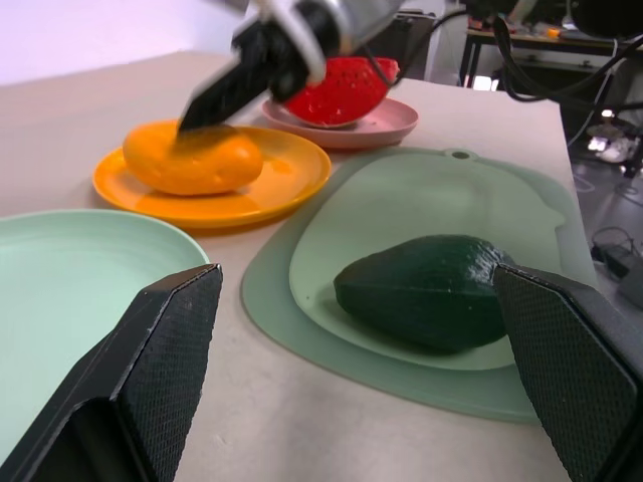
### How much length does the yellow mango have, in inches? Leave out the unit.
4.0

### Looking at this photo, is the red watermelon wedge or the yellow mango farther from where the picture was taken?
red watermelon wedge

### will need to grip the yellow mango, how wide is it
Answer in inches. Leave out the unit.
1.8

